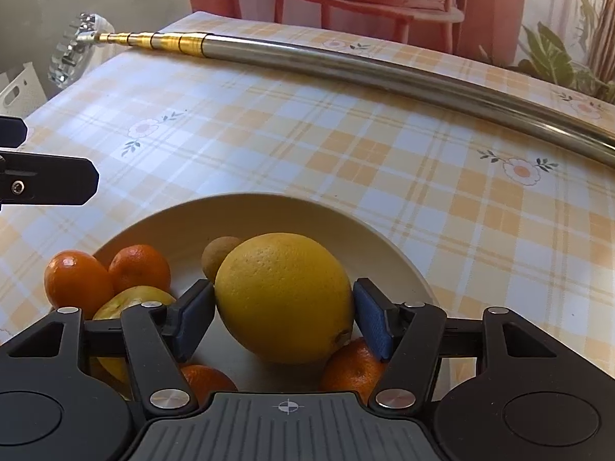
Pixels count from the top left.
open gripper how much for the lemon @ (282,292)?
about 4.5 centimetres

